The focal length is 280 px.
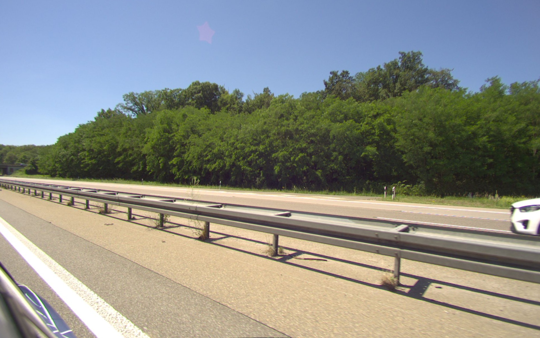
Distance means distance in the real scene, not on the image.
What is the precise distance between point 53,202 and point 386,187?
34420 millimetres

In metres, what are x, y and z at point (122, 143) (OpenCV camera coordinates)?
(-31.52, -5.31, 61.66)

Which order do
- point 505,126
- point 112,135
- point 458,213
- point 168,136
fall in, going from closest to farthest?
point 458,213 → point 505,126 → point 168,136 → point 112,135

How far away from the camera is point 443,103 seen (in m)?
31.7

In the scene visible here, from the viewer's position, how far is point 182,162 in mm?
50644

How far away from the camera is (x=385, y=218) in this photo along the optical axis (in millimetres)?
10341

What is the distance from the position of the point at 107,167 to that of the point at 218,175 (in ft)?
122

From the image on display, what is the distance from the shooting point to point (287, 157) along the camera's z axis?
38789 millimetres

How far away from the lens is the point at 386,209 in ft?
46.9

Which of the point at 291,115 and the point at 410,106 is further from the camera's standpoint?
the point at 291,115

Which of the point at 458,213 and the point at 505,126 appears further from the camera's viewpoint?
the point at 505,126

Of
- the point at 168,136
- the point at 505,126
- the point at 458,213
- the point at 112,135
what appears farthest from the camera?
the point at 112,135

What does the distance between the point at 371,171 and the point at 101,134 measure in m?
64.3

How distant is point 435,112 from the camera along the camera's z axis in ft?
109

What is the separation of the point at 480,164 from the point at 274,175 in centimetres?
2513

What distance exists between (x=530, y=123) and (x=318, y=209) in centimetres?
3969

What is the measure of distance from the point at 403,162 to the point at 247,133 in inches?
828

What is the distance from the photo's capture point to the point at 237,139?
4139 cm

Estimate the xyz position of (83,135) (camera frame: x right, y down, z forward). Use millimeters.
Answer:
(-48912, -8428, 75379)

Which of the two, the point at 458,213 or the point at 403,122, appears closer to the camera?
the point at 458,213

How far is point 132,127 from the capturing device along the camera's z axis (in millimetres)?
63749

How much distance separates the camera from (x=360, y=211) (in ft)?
42.9

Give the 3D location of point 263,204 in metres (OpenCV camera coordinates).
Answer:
(-0.15, 1.96, 15.50)
